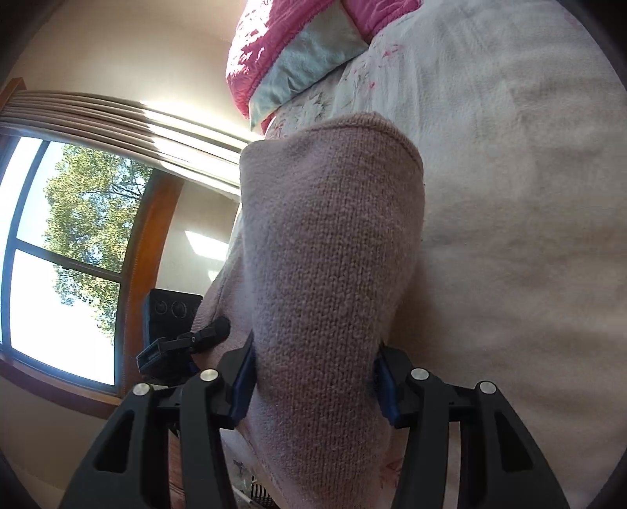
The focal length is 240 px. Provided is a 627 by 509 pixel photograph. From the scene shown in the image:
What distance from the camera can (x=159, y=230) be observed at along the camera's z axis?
1.05 m

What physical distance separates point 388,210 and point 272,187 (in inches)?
2.10

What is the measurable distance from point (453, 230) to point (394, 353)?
120mm

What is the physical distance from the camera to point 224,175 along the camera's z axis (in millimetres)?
1105

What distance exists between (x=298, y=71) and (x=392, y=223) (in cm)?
60.5

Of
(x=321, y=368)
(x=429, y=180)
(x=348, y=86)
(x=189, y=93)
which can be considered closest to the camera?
(x=321, y=368)

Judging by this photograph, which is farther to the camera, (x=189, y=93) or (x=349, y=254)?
(x=189, y=93)

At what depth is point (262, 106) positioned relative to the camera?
1.989ft

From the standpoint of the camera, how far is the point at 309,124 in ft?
1.49

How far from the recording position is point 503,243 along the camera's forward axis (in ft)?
0.40

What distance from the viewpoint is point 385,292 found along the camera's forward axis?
9.2cm

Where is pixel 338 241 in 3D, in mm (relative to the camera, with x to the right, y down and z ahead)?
(9, -9, 88)

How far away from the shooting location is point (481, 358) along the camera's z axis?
0.403ft

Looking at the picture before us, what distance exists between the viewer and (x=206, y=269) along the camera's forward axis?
121.3 centimetres

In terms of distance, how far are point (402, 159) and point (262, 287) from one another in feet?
0.29

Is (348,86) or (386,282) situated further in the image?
(348,86)

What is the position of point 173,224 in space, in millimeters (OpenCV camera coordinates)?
(-732, -219, 1090)

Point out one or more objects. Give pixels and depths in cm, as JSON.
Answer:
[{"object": "bedspread", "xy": [509, 195], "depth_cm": 12.3}]
